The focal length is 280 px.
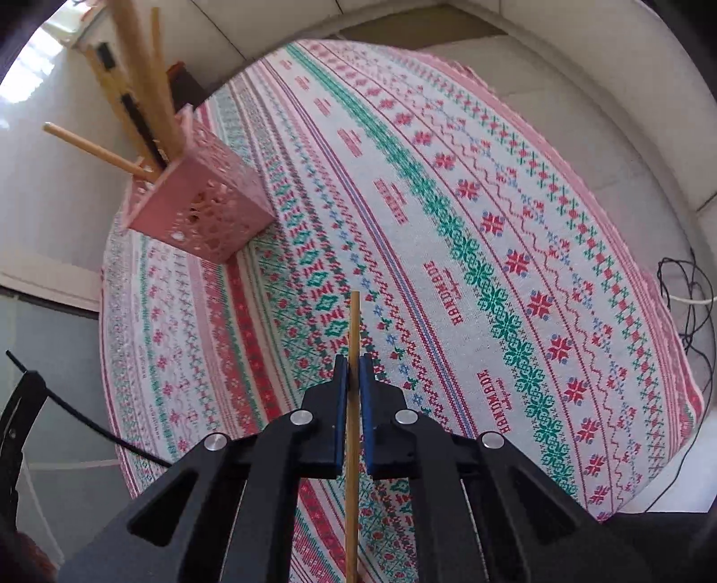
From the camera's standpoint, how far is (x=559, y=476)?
0.342 ft

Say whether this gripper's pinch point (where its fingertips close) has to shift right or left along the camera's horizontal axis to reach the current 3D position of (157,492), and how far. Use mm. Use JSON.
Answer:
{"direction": "left", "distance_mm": 47}

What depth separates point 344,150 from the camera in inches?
7.95

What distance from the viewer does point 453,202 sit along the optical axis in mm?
163

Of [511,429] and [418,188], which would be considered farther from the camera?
[418,188]

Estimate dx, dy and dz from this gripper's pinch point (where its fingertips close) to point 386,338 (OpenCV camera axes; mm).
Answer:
(18, -12, 31)

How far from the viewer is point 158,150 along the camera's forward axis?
114 millimetres

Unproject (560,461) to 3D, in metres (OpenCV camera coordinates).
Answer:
(0.123, 0.098, 0.107)

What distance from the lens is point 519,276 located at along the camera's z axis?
14.1 cm

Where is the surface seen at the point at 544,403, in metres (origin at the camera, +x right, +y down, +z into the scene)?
(0.108, 0.061, 0.121)

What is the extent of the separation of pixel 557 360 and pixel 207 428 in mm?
262

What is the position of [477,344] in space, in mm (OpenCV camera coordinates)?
(69, 27, 143)

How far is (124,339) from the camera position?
265 millimetres

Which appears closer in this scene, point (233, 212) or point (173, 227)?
point (173, 227)

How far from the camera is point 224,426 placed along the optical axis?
0.186m

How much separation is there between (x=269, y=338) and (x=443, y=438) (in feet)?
0.491

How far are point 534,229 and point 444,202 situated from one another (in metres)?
0.062

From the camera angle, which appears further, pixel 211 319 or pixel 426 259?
pixel 211 319

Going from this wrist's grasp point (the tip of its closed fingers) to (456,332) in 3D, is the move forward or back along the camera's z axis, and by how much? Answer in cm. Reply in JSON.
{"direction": "forward", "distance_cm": 1.9}

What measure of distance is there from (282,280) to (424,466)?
164 mm

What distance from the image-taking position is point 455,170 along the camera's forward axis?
167 mm

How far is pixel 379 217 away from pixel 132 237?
14.79 inches

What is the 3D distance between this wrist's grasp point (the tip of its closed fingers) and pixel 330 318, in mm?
53

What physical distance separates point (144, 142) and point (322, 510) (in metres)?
0.255

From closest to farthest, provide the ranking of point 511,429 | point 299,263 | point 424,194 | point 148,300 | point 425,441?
point 425,441 → point 511,429 → point 424,194 → point 299,263 → point 148,300

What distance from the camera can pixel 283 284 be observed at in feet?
0.632

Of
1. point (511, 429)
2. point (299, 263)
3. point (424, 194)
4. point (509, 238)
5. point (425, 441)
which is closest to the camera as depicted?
point (425, 441)
